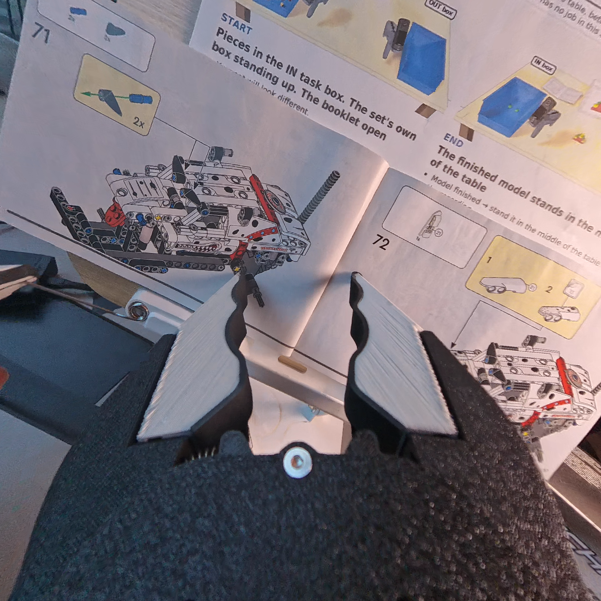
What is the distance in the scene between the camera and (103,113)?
133mm

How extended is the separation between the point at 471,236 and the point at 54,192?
234 mm

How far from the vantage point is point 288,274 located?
0.147 m

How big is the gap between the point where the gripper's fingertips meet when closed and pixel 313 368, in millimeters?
59

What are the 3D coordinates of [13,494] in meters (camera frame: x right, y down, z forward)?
(-0.209, 0.141, 0.183)

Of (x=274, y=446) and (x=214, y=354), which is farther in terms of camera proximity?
(x=274, y=446)

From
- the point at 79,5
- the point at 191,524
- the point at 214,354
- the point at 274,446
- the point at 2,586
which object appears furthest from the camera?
the point at 274,446

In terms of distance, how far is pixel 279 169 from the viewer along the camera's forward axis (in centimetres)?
13.6

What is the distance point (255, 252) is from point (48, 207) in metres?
0.118

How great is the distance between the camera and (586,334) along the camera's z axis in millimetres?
150

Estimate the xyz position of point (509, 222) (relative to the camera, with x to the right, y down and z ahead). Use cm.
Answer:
(11.6, -4.4, 14.0)

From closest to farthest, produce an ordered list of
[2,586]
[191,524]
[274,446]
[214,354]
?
[191,524]
[214,354]
[2,586]
[274,446]

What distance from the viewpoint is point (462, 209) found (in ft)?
0.459

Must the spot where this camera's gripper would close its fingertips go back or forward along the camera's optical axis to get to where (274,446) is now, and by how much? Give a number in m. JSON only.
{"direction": "forward", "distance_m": 0.119}

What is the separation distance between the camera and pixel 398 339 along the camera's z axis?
8.9 centimetres

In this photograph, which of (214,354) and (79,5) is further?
(79,5)

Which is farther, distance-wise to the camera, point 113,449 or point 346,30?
point 346,30

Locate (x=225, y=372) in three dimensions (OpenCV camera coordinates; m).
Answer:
(-0.022, 0.022, 0.076)

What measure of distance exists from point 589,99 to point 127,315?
27.3 cm

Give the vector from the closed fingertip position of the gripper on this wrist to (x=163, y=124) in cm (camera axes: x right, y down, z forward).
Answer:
(-7.2, -7.8, -2.0)

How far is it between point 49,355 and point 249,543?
0.329 m

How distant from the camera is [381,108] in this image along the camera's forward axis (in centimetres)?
13.3

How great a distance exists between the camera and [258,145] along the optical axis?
0.134m

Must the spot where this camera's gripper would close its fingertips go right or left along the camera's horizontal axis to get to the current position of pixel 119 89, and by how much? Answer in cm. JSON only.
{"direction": "left", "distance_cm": 9.4}

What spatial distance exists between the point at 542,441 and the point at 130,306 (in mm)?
267

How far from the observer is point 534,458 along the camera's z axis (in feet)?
0.538

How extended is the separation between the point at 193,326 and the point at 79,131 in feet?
0.437
